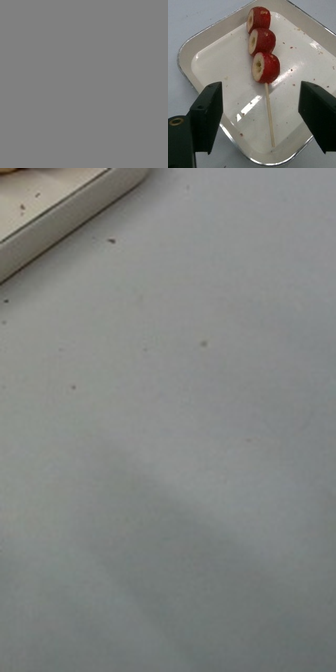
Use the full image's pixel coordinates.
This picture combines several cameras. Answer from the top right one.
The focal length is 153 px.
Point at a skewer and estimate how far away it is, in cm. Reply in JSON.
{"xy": [264, 59], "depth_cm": 13.3}
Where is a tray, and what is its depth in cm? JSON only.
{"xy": [212, 52], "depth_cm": 17.4}
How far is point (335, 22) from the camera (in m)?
0.20
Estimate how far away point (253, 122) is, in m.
0.14
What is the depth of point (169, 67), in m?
0.17
